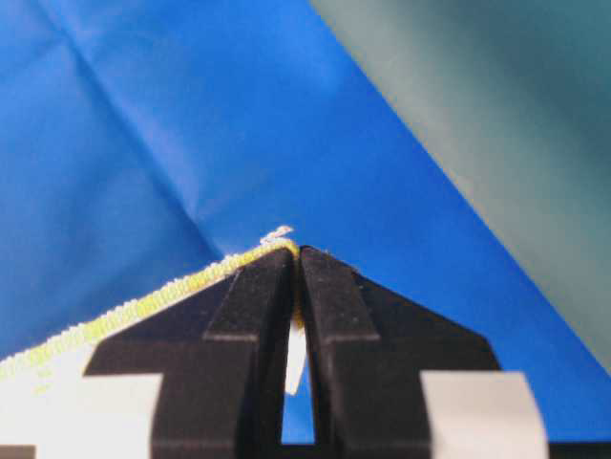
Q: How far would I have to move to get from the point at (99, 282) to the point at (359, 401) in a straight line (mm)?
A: 264
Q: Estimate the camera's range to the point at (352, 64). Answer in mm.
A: 360
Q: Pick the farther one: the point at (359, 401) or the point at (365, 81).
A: point at (365, 81)
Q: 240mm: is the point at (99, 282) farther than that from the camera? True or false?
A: True.
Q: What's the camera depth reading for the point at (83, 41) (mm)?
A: 372
